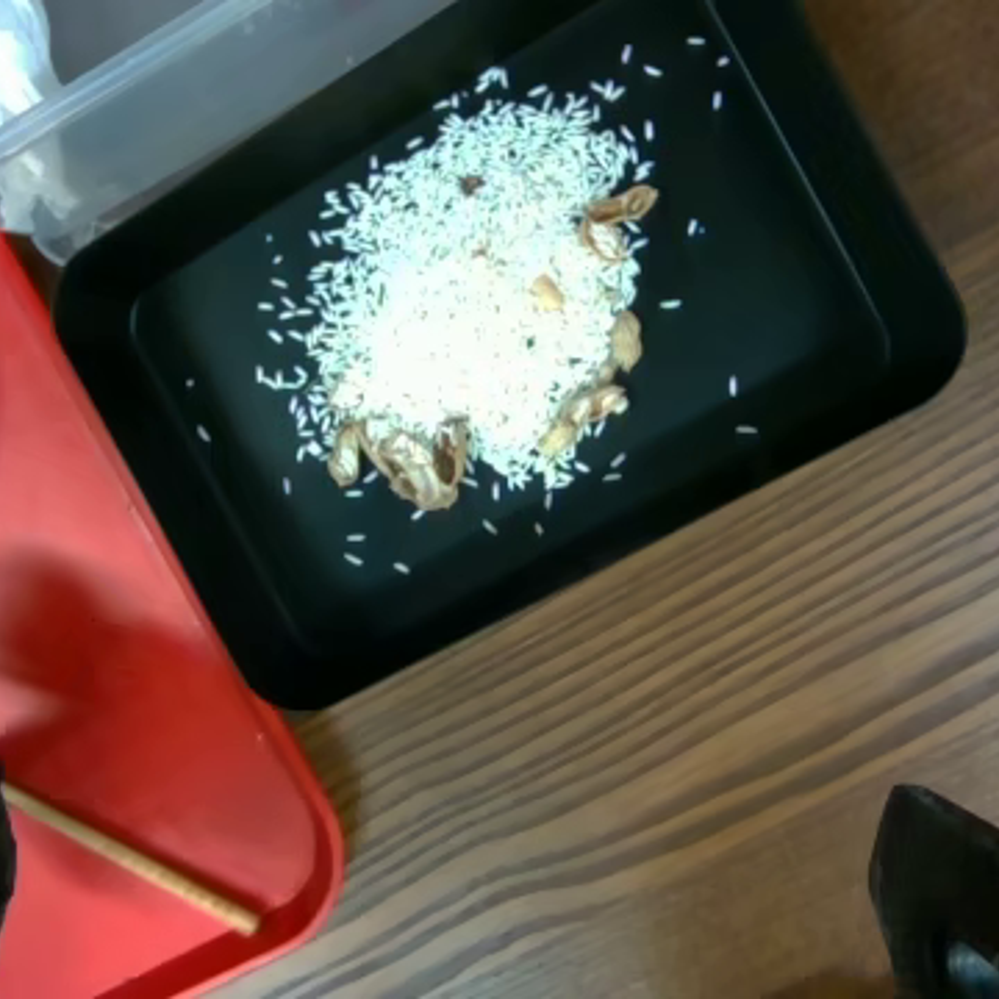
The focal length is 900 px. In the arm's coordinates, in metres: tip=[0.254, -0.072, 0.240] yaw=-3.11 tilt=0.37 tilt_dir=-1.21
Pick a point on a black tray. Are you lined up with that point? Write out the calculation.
Black tray: at (822, 309)
Where the gripper would land: (529, 539)
Offset right in the image ≈ 0.104 m
Offset up in the image ≈ 0.085 m
Image right, in the arm's axes = (cos(yaw), sin(yaw)) = (cos(-3.11), sin(-3.11)) = (-1.000, -0.032)
Image up, in the arm's axes = (-sin(yaw), cos(yaw)) = (0.032, -1.000)
Move = offset right · image right + offset up · image up = 0.104 · (-1.000, -0.032) + 0.085 · (0.032, -1.000) = (-0.101, -0.088) m
Target = tip + move = (0.254, -0.072) + (-0.101, -0.088) = (0.153, -0.160) m
Length of the move = √((-0.101)² + (-0.088)²) = 0.134 m
Lined up (within 0.02 m)? 0.134 ≥ 0.02, so no
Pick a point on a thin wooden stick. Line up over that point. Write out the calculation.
Thin wooden stick: at (237, 917)
Where the gripper would land: (529, 539)
Offset right in the image ≈ -0.120 m
Offset up in the image ≈ -0.161 m
Image right, in the arm's axes = (cos(yaw), sin(yaw)) = (cos(-3.11), sin(-3.11)) = (-1.000, -0.032)
Image up, in the arm's axes = (-sin(yaw), cos(yaw)) = (0.032, -1.000)
Move = offset right · image right + offset up · image up = -0.120 · (-1.000, -0.032) + (-0.161) · (0.032, -1.000) = (0.115, 0.165) m
Target = tip + move = (0.254, -0.072) + (0.115, 0.165) = (0.369, 0.093) m
Length of the move = √(0.115² + 0.165²) = 0.201 m
Lined up before the move (within 0.02 m)? 0.201 ≥ 0.02, so no
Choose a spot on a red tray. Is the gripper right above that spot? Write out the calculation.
Red tray: at (20, 634)
Where the gripper would land: (529, 539)
Offset right in the image ≈ -0.215 m
Offset up in the image ≈ -0.045 m
Image right, in the arm's axes = (cos(yaw), sin(yaw)) = (cos(-3.11), sin(-3.11)) = (-1.000, -0.032)
Image up, in the arm's axes = (-sin(yaw), cos(yaw)) = (0.032, -1.000)
Move = offset right · image right + offset up · image up = -0.215 · (-1.000, -0.032) + (-0.045) · (0.032, -1.000) = (0.214, 0.052) m
Target = tip + move = (0.254, -0.072) + (0.214, 0.052) = (0.468, -0.020) m
Length of the move = √(0.214² + 0.052²) = 0.220 m
Lined up (within 0.02 m)? 0.220 ≥ 0.02, so no
